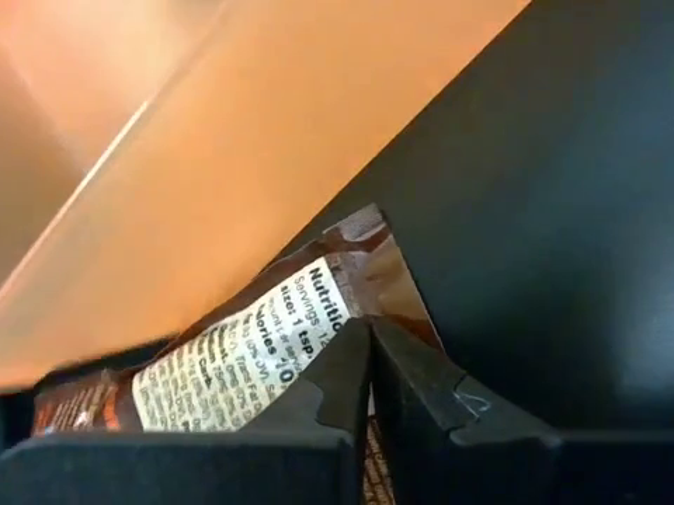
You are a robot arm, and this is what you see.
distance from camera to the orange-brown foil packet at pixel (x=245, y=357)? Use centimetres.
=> 10.9
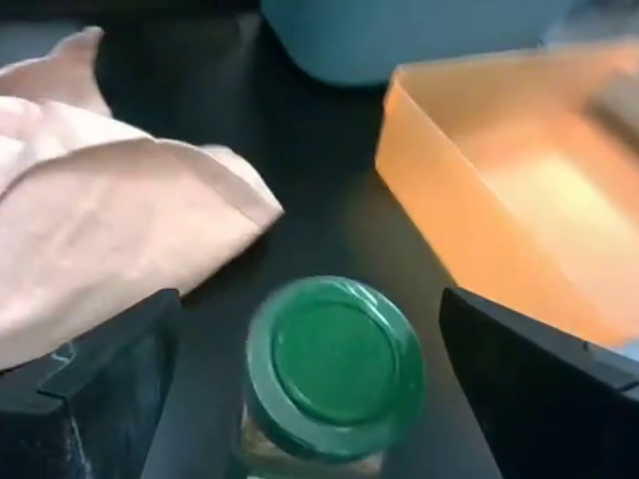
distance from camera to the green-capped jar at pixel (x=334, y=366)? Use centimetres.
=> 10.2
